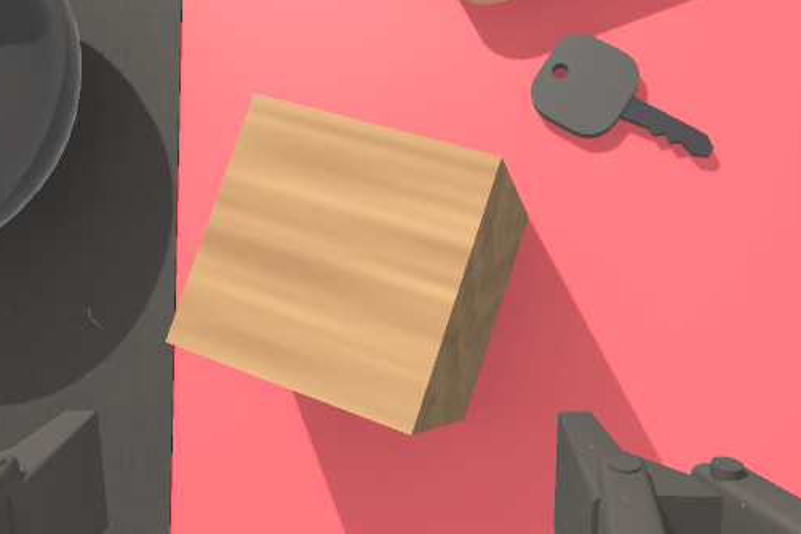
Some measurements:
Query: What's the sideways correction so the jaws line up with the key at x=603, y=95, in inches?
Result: right 2.4
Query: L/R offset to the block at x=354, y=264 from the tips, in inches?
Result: right 0.2
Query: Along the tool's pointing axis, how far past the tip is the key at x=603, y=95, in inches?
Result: 2.2
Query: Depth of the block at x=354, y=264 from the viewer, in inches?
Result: 5.3
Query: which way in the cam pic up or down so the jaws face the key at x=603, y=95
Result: up
